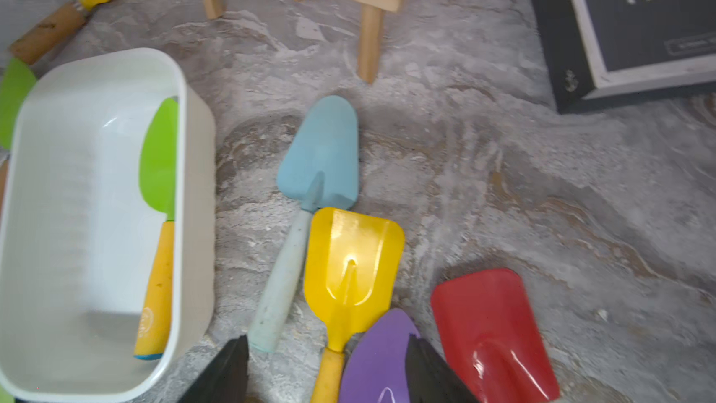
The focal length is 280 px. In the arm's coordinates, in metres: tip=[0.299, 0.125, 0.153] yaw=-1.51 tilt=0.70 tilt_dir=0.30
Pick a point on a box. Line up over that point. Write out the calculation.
Box: at (640, 37)
Where the gripper would land: (364, 300)
Gap right in the picture ≈ 0.189 m
Gap up in the picture ≈ 0.164 m
Picture right, in the arm's axes = (cos(yaw), sin(yaw)) = (cos(-1.51), sin(-1.51)) = (0.061, -0.998)
Picture up, in the arm's axes = (-sin(yaw), cos(yaw)) = (0.998, 0.061)
Move = gap right · picture right + gap up · picture up = 0.189 · (0.061, -0.998) + 0.164 · (0.998, 0.061) = (0.175, -0.179) m
Target = tip + move = (0.299, 0.125) + (0.175, -0.179) = (0.474, -0.054) m
Length of the move = √(0.175² + (-0.179)²) = 0.250 m
Already lined up (within 0.02 m)? 0.250 ≥ 0.02, so no
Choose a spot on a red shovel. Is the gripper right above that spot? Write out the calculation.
Red shovel: at (495, 352)
Where the gripper would land: (364, 300)
Gap right in the picture ≈ 0.093 m
Gap up in the picture ≈ -0.032 m
Picture right, in the arm's axes = (cos(yaw), sin(yaw)) = (cos(-1.51), sin(-1.51)) = (0.061, -0.998)
Picture up, in the arm's axes = (-sin(yaw), cos(yaw)) = (0.998, 0.061)
Move = gap right · picture right + gap up · picture up = 0.093 · (0.061, -0.998) + (-0.032) · (0.998, 0.061) = (-0.026, -0.095) m
Target = tip + move = (0.299, 0.125) + (-0.026, -0.095) = (0.273, 0.030) m
Length of the move = √((-0.026)² + (-0.095)²) = 0.098 m
Lined up (within 0.02 m)? 0.098 ≥ 0.02, so no
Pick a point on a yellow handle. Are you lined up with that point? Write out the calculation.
Yellow handle: at (157, 312)
Where the gripper would land: (364, 300)
Gap right in the picture ≈ -0.161 m
Gap up in the picture ≈ -0.010 m
Picture right, in the arm's axes = (cos(yaw), sin(yaw)) = (cos(-1.51), sin(-1.51)) = (0.061, -0.998)
Picture up, in the arm's axes = (-sin(yaw), cos(yaw)) = (0.998, 0.061)
Move = gap right · picture right + gap up · picture up = -0.161 · (0.061, -0.998) + (-0.010) · (0.998, 0.061) = (-0.020, 0.160) m
Target = tip + move = (0.299, 0.125) + (-0.020, 0.160) = (0.279, 0.285) m
Length of the move = √((-0.020)² + 0.160²) = 0.161 m
Lined up (within 0.02 m)? 0.161 ≥ 0.02, so no
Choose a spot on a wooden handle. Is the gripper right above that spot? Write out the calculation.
Wooden handle: at (61, 24)
Where the gripper would land: (364, 300)
Gap right in the picture ≈ -0.333 m
Gap up in the picture ≈ 0.270 m
Picture right, in the arm's axes = (cos(yaw), sin(yaw)) = (cos(-1.51), sin(-1.51)) = (0.061, -0.998)
Picture up, in the arm's axes = (-sin(yaw), cos(yaw)) = (0.998, 0.061)
Move = gap right · picture right + gap up · picture up = -0.333 · (0.061, -0.998) + 0.270 · (0.998, 0.061) = (0.249, 0.349) m
Target = tip + move = (0.299, 0.125) + (0.249, 0.349) = (0.548, 0.474) m
Length of the move = √(0.249² + 0.349²) = 0.429 m
Lined up (within 0.02 m)? 0.429 ≥ 0.02, so no
